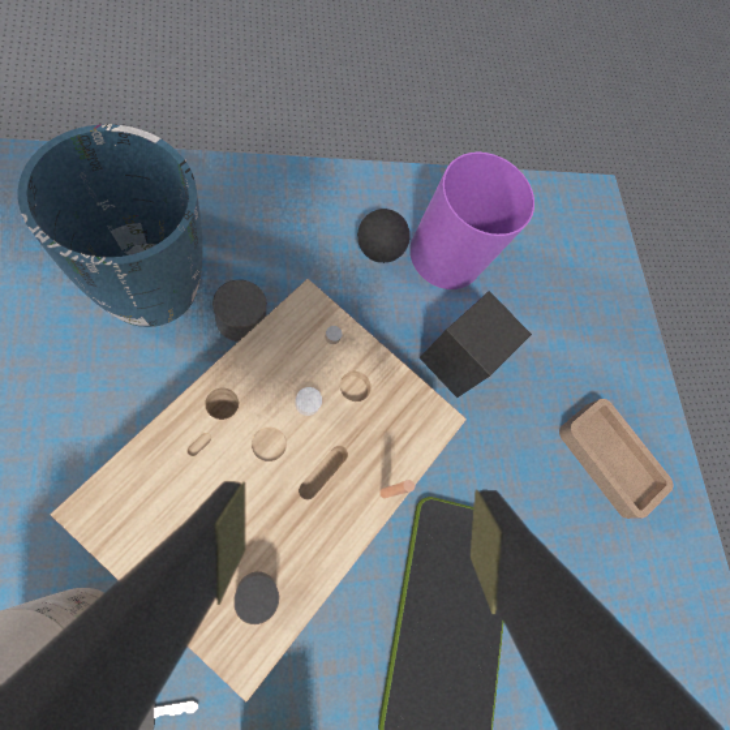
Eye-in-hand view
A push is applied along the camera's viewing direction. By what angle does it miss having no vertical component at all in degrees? 68°.
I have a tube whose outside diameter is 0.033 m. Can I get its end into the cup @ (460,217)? Yes.
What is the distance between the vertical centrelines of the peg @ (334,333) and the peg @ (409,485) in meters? 0.101 m.
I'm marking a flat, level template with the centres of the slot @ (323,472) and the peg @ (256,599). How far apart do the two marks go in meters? 0.072 m.
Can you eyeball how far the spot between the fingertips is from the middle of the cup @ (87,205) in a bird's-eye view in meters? 0.210 m.
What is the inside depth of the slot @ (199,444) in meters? 0.005 m.
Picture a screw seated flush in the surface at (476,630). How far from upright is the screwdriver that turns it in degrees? 0°.
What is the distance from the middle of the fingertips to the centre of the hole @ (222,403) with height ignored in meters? 0.085 m.
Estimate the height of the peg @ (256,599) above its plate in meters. 0.028 m.
